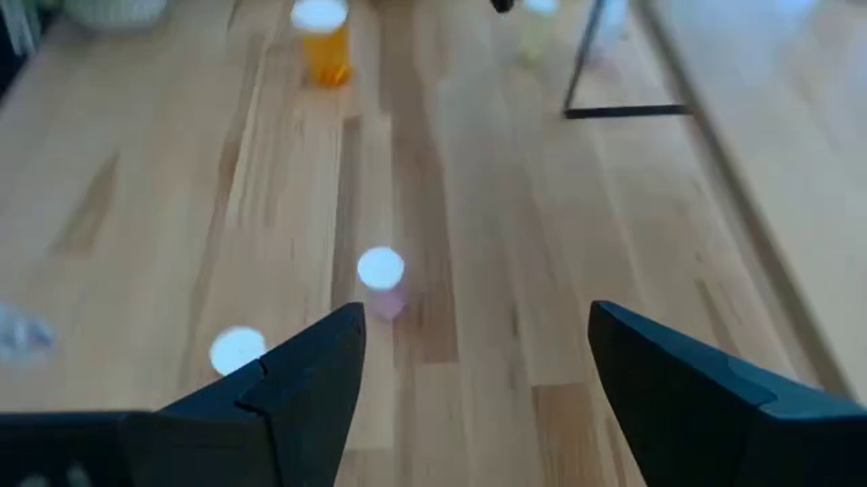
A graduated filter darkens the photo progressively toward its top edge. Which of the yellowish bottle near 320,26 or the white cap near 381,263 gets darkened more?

The yellowish bottle.

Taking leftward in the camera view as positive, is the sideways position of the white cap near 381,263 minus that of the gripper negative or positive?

Positive.

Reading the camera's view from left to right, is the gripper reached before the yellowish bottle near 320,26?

No.

